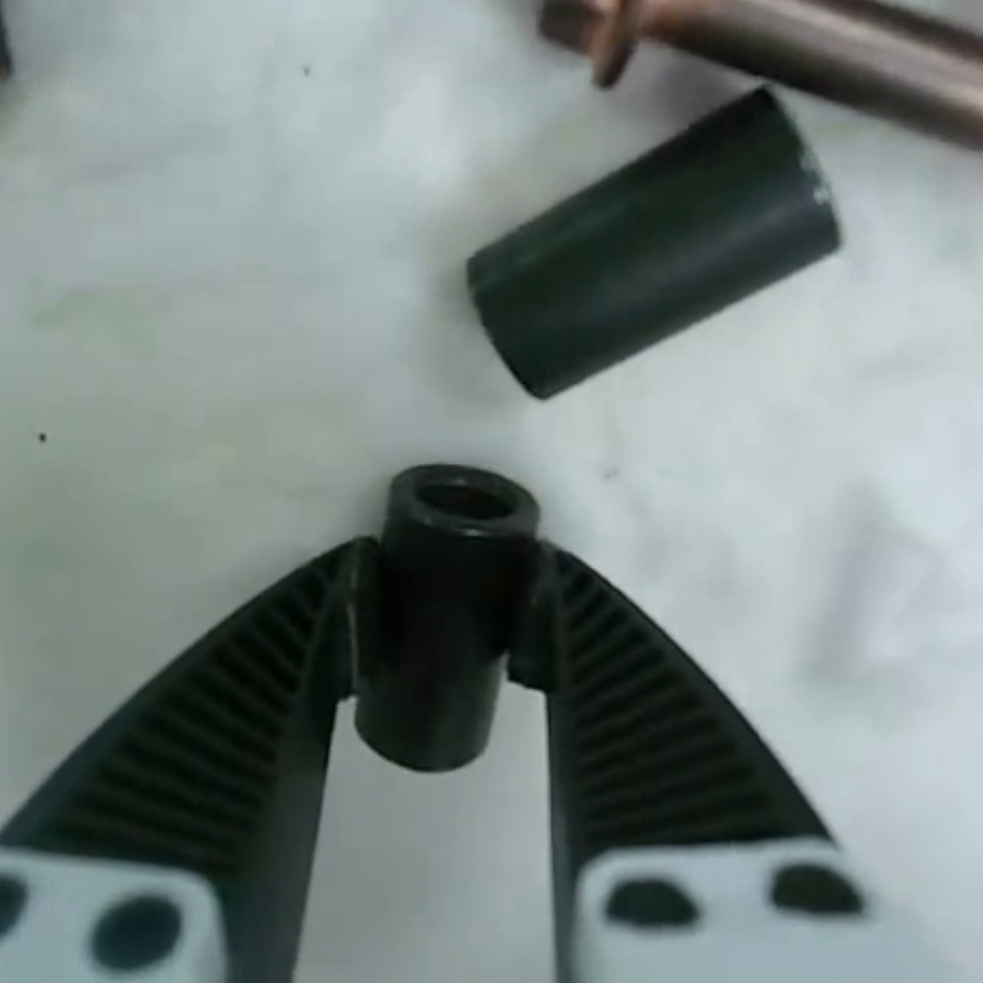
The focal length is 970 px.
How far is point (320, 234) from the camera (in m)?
0.128
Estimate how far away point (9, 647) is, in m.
0.154
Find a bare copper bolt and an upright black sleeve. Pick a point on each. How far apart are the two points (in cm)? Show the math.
Bare copper bolt: pixel (835, 55), depth ≈ 10.4 cm
Upright black sleeve: pixel (443, 662), depth ≈ 13.0 cm
Difference in the image plane ≈ 8.1 cm
Depth difference = 13.0 − 10.4 = 2.6 cm
Total distance = √(difference in the image plane² + depth difference²) = √(8.1² + 2.6²) = 8.5 cm
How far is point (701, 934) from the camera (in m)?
0.074
